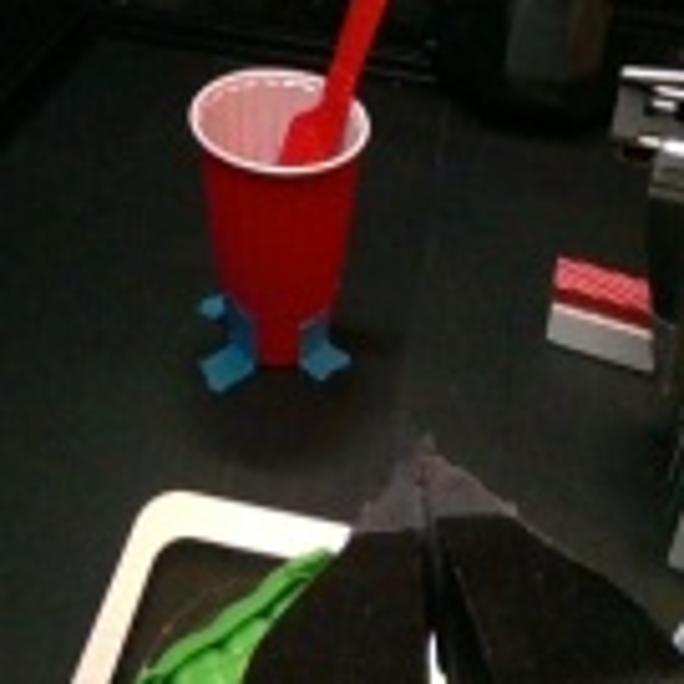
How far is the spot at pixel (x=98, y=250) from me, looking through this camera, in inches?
22.5 in.
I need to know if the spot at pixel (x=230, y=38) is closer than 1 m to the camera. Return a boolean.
True
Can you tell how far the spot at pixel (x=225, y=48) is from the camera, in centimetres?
78.1 cm.
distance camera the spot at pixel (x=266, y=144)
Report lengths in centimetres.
49.7 cm.
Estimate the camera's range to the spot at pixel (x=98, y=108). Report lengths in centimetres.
69.4 cm.
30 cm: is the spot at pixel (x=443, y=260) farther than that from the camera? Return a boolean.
True
